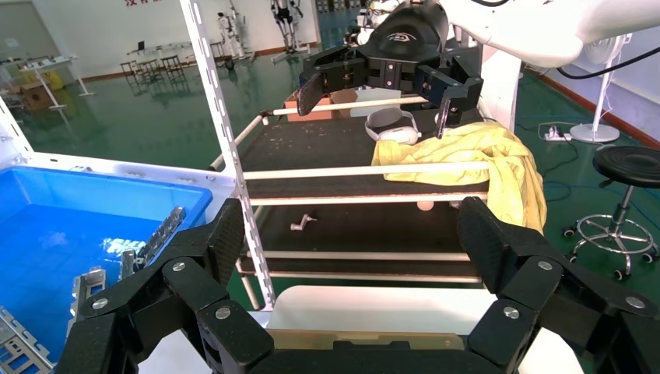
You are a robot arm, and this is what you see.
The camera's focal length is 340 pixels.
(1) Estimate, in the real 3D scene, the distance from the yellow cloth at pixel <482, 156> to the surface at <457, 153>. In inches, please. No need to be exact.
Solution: 3 in
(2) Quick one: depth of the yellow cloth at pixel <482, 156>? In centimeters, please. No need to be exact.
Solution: 108 cm
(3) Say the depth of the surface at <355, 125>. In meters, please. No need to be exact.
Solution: 1.65 m
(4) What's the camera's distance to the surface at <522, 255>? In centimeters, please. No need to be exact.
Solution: 11 cm
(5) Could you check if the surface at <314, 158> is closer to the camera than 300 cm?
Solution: yes
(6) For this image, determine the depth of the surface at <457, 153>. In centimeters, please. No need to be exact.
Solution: 112 cm
